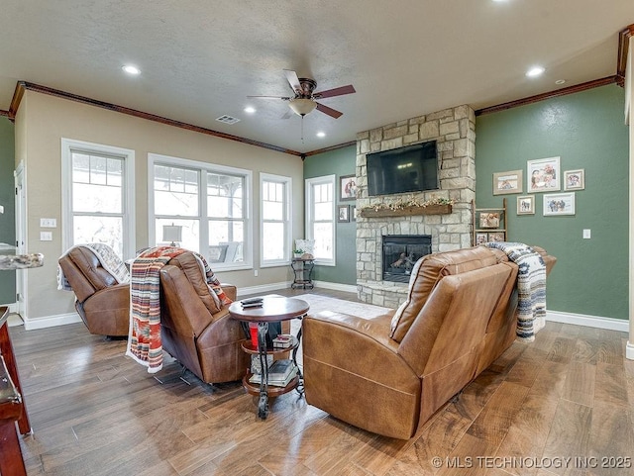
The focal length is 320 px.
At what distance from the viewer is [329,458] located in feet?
5.50

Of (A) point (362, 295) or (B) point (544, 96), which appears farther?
(A) point (362, 295)

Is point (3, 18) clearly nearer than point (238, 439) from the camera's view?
No

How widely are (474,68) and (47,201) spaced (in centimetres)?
545

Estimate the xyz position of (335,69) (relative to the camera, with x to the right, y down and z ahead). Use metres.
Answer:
(0.21, -1.89, 3.62)

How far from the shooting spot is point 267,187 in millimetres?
6855

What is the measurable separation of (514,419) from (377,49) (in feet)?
11.0

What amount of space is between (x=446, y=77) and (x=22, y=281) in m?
6.10

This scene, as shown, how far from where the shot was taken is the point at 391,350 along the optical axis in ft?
5.46

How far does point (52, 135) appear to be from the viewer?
416 centimetres

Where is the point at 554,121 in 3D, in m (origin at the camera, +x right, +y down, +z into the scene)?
(3.14, -1.54, 4.25)

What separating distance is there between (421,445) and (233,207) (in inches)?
209

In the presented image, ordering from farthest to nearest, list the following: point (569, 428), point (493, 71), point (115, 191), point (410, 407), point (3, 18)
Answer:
1. point (115, 191)
2. point (493, 71)
3. point (3, 18)
4. point (569, 428)
5. point (410, 407)

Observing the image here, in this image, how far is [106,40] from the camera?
3070mm

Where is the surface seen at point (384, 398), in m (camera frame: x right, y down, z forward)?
(0.36, 0.85, 1.69)

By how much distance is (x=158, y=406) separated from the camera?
7.25 feet

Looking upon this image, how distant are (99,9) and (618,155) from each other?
220 inches

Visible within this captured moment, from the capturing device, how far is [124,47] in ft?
10.5

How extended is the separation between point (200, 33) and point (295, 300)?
2602mm

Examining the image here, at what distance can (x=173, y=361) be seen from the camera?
299 centimetres

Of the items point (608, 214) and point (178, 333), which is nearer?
point (178, 333)

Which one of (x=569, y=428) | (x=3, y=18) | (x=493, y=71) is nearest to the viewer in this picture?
(x=569, y=428)

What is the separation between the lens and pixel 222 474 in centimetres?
157
